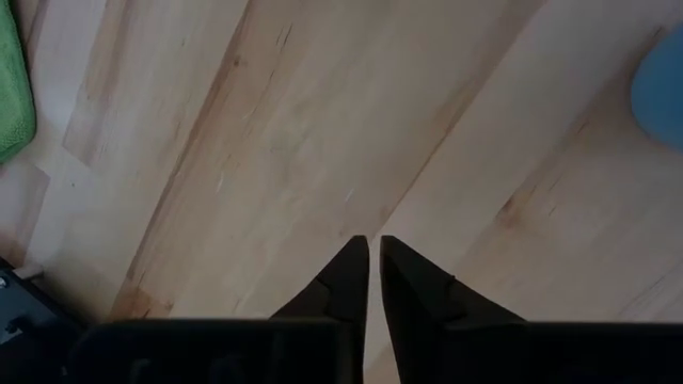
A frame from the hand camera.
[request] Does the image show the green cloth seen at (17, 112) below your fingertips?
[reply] No.
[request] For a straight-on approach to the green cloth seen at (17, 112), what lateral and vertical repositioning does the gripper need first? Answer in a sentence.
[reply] Go 25.0 centimetres to the left and 2.7 centimetres up.
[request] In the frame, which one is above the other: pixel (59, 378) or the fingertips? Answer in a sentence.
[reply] In the frame, the fingertips are above pixel (59, 378).
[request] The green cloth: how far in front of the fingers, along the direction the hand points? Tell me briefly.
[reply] 15.9 centimetres ahead.
